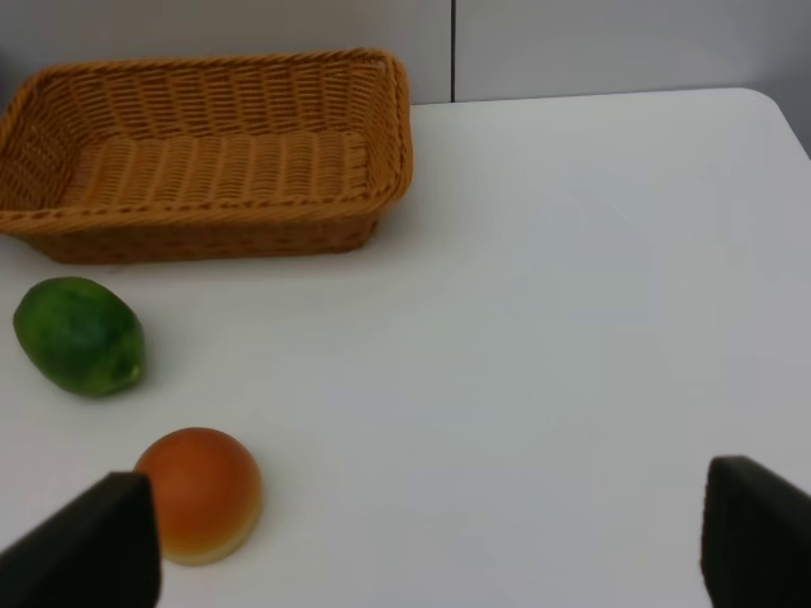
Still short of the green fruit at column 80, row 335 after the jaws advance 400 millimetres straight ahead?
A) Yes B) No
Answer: B
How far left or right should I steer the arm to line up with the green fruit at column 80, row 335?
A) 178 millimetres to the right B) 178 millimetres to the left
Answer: B
